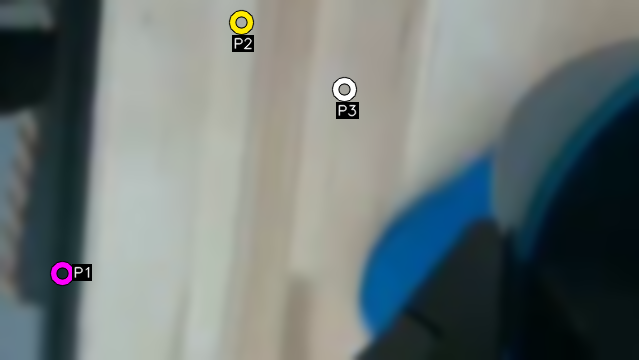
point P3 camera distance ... 286 mm
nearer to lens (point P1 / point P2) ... point P2
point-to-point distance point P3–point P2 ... 51 mm
